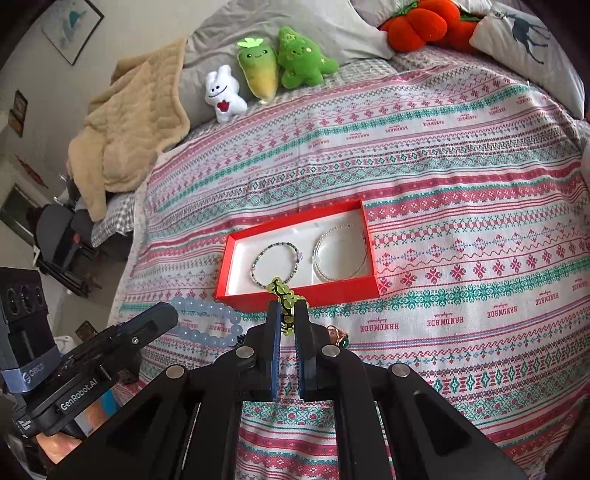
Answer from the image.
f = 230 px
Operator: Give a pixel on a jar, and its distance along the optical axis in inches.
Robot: not in the image
